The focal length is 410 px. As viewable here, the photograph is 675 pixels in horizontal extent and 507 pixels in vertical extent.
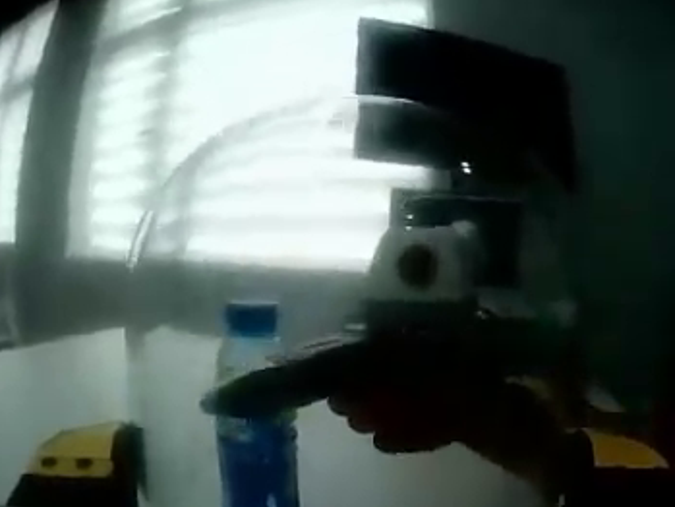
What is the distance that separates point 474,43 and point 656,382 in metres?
1.165

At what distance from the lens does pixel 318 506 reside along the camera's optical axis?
0.354m

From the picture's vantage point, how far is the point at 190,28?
66.90 inches

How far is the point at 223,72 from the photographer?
1.608 metres

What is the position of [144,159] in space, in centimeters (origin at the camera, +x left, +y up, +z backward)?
(90.0, 43.4, -171.9)

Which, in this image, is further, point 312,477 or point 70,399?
point 70,399

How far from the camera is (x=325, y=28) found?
1459 millimetres

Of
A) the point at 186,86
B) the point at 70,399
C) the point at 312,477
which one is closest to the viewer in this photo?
the point at 312,477

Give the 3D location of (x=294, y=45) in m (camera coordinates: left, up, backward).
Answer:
(0.177, 0.839, -1.500)

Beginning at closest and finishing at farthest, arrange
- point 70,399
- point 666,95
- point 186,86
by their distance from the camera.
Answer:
point 70,399 < point 666,95 < point 186,86

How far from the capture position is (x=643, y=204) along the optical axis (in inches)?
39.96

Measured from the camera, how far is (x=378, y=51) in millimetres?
886

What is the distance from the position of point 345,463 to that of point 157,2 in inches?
93.03

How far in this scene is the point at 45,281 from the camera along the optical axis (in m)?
1.947

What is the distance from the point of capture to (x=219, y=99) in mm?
1599

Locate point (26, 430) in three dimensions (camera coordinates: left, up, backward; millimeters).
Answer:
(425, -238, -396)

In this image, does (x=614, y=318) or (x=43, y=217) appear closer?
(x=614, y=318)

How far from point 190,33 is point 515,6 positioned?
1.462 m

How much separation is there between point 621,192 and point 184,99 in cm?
176.6

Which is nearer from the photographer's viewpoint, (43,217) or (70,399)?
(70,399)

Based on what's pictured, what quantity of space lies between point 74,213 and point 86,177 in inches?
8.20

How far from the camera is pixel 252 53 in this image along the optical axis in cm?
156.4

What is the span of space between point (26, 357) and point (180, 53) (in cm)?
156.3
